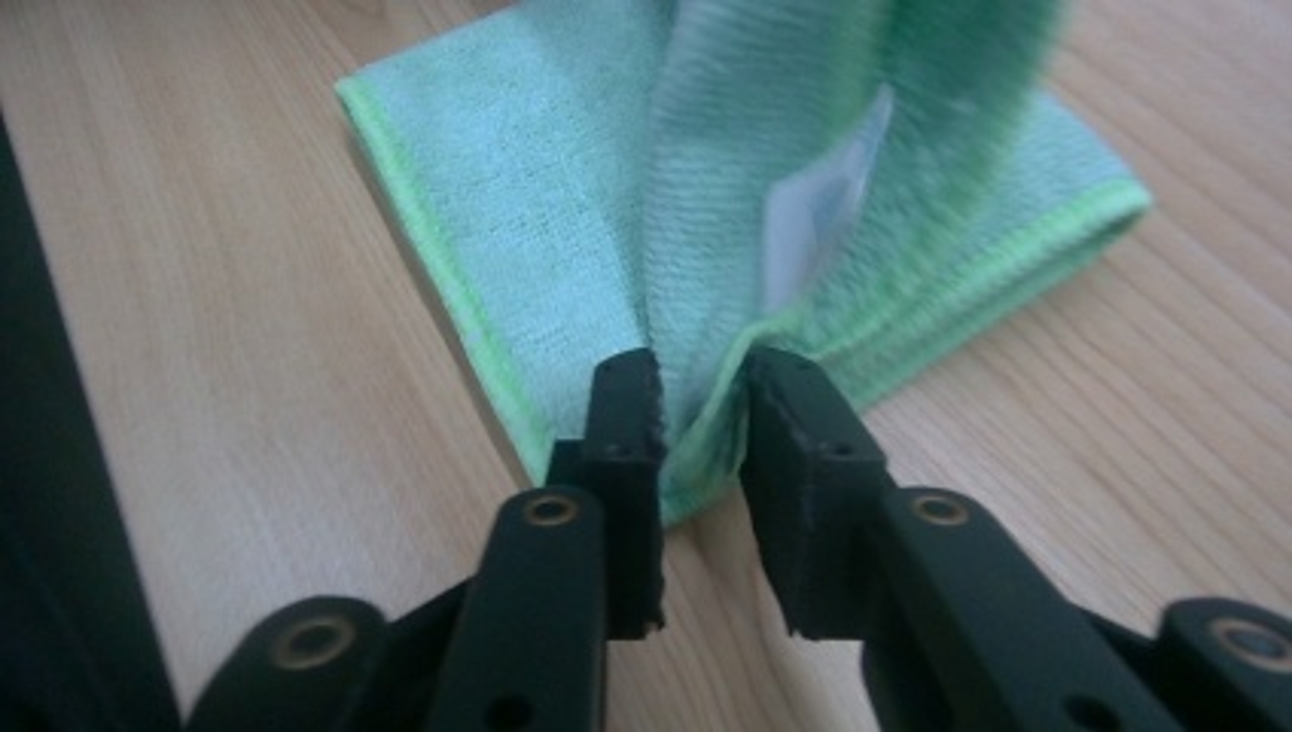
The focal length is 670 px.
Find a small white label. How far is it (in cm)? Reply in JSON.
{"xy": [818, 196], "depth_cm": 10.2}
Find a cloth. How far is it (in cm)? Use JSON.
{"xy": [598, 135], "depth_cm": 15.0}
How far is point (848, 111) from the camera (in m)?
0.10
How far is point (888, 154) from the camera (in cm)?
10.0
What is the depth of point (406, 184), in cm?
14.7
